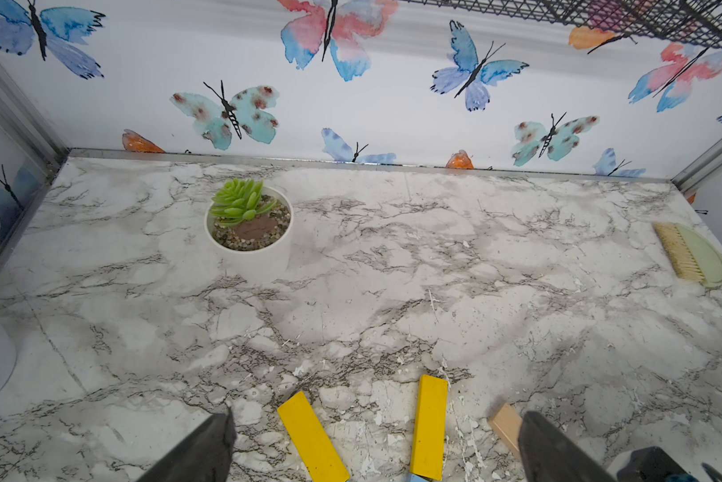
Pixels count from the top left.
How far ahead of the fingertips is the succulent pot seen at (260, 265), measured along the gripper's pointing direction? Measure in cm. about 23.3 cm
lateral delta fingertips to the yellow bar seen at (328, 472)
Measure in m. 0.039 m to the left
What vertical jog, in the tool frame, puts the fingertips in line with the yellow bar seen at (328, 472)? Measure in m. 0.212 m down
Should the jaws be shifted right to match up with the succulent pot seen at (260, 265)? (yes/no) no
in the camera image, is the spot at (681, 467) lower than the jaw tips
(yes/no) yes
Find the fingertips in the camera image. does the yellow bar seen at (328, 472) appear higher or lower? lower
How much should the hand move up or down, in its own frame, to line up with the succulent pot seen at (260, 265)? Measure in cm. 7.4 cm down
